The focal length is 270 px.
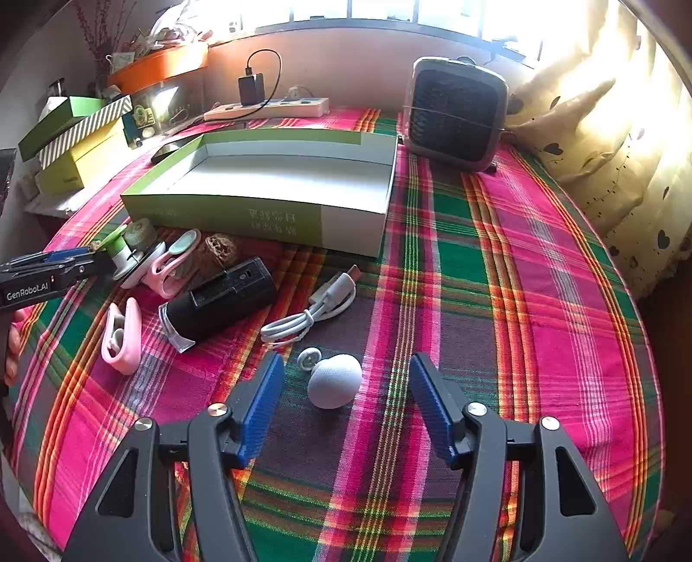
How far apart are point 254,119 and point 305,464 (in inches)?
20.76

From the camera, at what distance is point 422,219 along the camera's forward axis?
20.4 cm

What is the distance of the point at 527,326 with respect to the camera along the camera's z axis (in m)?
0.142

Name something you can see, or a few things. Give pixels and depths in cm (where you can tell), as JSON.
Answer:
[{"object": "little white ring", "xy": [308, 359]}, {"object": "coiled white cable", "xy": [312, 314]}, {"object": "small dark fan", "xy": [456, 115], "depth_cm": 22.4}]

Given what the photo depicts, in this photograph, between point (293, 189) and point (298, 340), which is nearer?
point (298, 340)

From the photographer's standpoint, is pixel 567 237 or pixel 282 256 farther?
pixel 567 237

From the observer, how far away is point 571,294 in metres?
0.160

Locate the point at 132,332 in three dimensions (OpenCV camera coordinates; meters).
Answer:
(-0.122, 0.024, 0.117)

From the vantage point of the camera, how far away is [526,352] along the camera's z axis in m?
0.130

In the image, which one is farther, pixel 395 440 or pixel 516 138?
pixel 516 138

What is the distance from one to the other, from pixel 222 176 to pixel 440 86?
25.4cm

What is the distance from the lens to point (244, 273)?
0.136 metres

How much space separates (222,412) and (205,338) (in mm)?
71

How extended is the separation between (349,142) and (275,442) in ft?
0.871

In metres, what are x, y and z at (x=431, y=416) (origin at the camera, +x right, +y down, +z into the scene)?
(0.030, 0.044, 0.082)

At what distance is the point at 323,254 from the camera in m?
0.173

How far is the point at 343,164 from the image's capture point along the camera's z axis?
255 millimetres

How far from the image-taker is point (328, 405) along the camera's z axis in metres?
0.105
